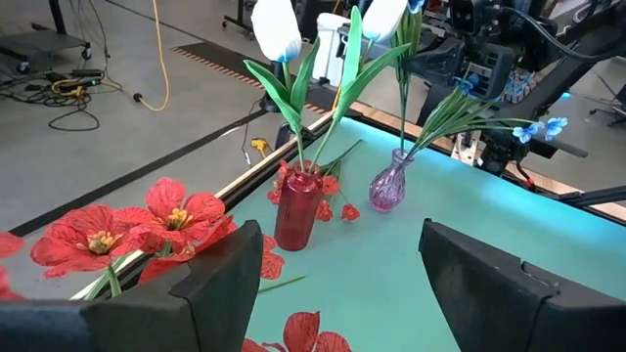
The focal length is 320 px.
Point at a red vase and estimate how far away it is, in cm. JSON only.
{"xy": [300, 192], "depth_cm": 39.2}
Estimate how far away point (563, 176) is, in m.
2.627
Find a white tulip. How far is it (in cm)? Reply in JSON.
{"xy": [275, 23], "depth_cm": 22.2}
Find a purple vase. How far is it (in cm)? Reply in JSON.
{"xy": [387, 185], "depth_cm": 52.7}
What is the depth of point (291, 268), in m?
0.432
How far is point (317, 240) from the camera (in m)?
0.480
